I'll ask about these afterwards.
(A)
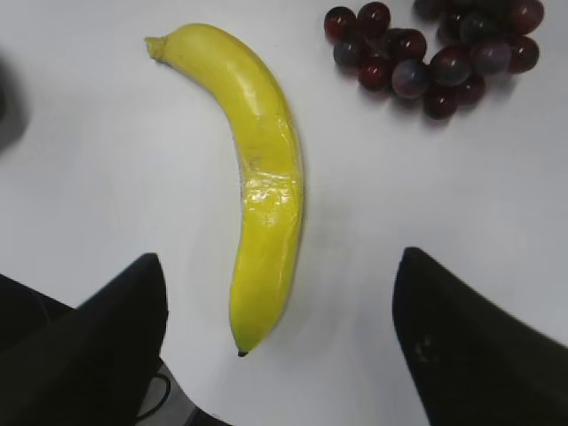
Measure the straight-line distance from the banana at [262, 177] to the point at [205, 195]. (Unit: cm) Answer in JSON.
{"value_cm": 5.0}
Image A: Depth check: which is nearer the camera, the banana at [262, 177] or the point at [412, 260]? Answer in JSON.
{"value": "point at [412, 260]"}
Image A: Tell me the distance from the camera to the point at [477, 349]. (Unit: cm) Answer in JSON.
{"value_cm": 7.8}
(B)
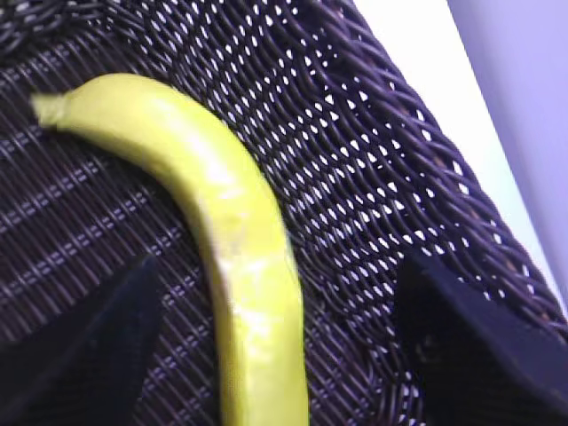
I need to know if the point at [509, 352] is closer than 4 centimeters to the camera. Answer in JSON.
{"value": false}
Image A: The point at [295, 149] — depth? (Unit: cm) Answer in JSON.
{"value_cm": 22.3}
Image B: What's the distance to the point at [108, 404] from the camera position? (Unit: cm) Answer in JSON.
{"value_cm": 8.7}
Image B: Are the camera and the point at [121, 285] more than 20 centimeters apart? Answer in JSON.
{"value": false}
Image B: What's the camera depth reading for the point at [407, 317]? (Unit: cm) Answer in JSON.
{"value_cm": 11.3}
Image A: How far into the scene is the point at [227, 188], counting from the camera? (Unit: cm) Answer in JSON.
{"value_cm": 25.4}
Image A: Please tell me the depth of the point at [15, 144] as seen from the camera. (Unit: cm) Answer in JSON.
{"value_cm": 25.8}
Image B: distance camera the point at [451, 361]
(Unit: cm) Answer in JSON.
{"value_cm": 9.0}
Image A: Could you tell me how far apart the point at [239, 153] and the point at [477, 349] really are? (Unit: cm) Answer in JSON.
{"value_cm": 16.8}
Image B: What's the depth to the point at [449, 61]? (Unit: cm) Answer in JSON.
{"value_cm": 32.5}
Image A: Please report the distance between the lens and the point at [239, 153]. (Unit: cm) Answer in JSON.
{"value_cm": 22.7}
